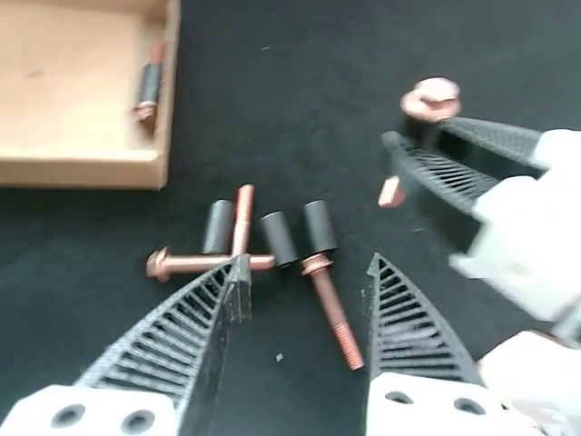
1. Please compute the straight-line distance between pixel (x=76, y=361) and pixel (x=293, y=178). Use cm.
17.7
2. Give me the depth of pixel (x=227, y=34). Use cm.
34.2
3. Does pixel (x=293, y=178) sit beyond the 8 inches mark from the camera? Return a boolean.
true
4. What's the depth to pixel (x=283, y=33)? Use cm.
35.4
